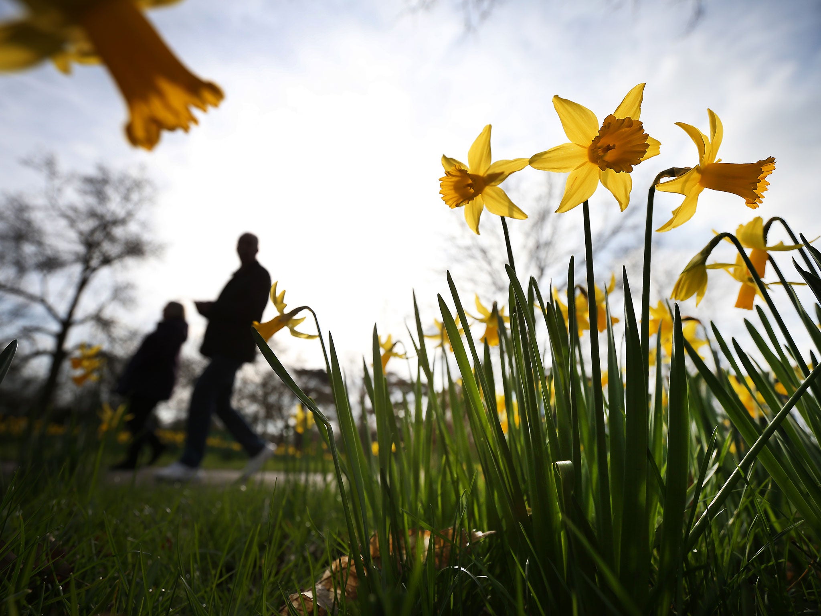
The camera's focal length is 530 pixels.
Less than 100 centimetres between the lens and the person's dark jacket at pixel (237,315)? no
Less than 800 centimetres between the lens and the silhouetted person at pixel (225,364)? yes
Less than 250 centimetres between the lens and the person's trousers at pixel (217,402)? no
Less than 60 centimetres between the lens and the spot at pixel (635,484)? no
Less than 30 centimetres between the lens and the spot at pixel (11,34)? no
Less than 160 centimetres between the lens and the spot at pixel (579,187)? yes
